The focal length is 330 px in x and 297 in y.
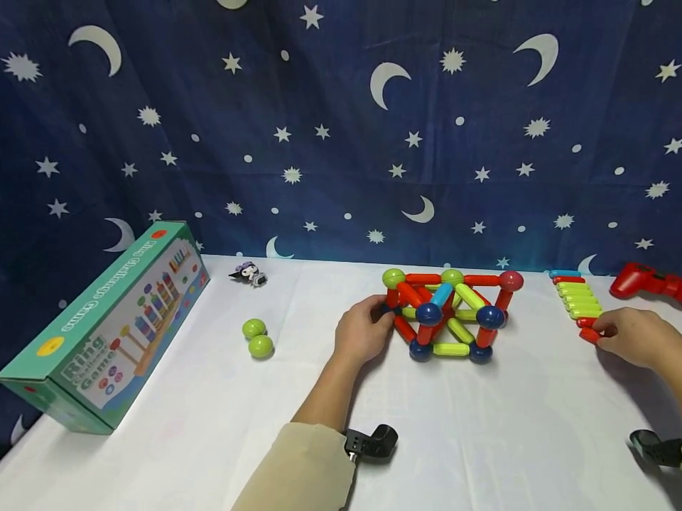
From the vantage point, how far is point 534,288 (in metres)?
0.597

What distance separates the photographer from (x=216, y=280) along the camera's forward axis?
0.657 metres

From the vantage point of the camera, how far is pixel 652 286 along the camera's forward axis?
54.0cm

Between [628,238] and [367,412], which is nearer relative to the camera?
[367,412]

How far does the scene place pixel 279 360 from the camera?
50.1 centimetres

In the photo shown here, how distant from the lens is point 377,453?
35.7cm

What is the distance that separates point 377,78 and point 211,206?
0.403m

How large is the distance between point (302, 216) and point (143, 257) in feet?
0.912

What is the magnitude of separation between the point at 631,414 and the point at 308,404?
1.336ft

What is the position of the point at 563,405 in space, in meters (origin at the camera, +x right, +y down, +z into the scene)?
(0.290, 0.217, 0.413)

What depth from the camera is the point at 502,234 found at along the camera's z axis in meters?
0.612

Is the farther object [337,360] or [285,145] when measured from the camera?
[285,145]

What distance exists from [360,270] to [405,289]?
21.3cm

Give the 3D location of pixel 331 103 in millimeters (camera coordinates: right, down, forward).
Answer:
(-14, -255, 502)

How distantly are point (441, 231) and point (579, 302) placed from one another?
0.267 metres

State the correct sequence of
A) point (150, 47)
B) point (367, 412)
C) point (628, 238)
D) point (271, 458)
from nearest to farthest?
point (271, 458)
point (367, 412)
point (150, 47)
point (628, 238)

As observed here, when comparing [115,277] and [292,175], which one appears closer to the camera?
[115,277]

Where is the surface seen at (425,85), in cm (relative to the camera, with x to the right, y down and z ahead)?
(12.6, -28.2, 48.7)

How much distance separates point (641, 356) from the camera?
36.8cm

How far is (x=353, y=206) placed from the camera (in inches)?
25.03

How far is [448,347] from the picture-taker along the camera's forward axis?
470mm

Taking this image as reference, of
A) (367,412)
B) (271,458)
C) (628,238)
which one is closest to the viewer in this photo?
(271,458)

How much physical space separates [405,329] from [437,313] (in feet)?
0.341
